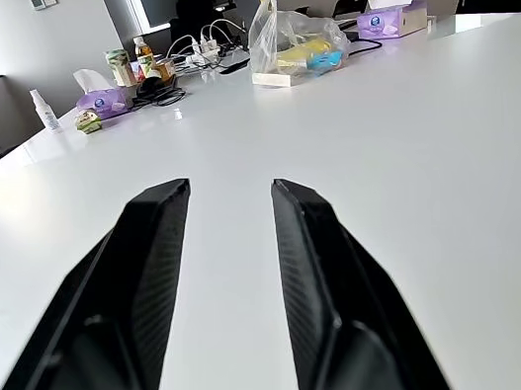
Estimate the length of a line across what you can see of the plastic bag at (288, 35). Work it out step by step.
Real size: about 20.3 cm
Edge pixels: (249, 33), (348, 40)
Size in pixels = sqrt((348 - 249)^2 + (40 - 33)^2) = 99 px
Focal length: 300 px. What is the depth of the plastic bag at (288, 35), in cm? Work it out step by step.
Distance = focal length * real size / size in pixels = 300 * 20.3 / 99 = 61.5 cm
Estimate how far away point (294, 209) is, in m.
0.07
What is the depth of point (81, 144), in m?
0.59
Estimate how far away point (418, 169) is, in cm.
23.2
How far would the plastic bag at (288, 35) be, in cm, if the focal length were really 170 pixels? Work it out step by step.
Distance = focal length * real size / size in pixels = 170 * 20.3 / 99 = 34.9 cm
